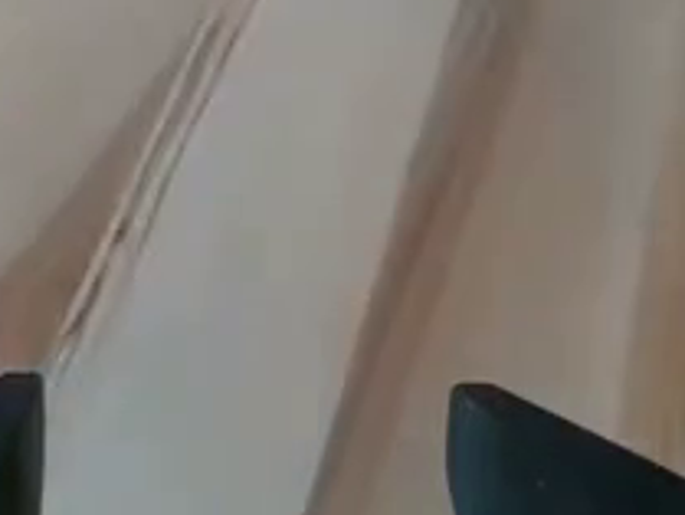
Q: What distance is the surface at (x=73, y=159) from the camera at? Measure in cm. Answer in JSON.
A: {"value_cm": 17}
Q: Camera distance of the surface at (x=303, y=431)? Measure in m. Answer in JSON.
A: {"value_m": 0.17}
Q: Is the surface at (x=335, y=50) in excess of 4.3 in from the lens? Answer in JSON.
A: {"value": true}
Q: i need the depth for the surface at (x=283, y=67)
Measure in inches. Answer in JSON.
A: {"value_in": 8}
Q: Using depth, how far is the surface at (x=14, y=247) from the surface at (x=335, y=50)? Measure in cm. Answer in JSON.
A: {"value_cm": 7}
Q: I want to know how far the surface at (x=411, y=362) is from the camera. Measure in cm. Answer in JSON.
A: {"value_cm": 18}
